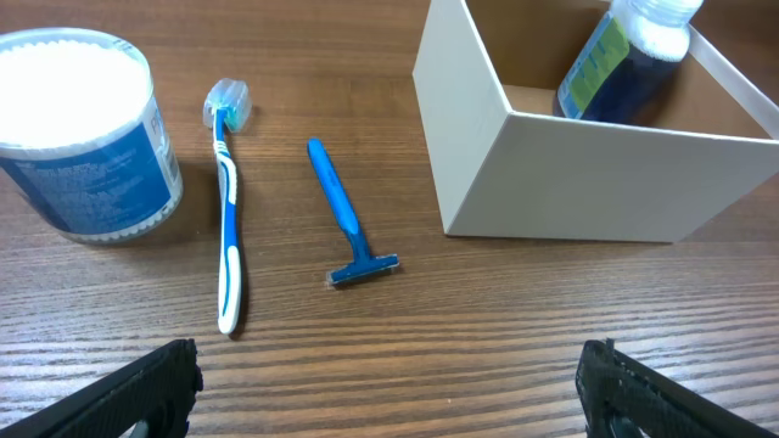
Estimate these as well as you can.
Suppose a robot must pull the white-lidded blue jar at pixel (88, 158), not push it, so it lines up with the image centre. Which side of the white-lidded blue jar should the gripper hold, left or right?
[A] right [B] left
A
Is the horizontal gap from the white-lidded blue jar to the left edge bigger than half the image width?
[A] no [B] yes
A
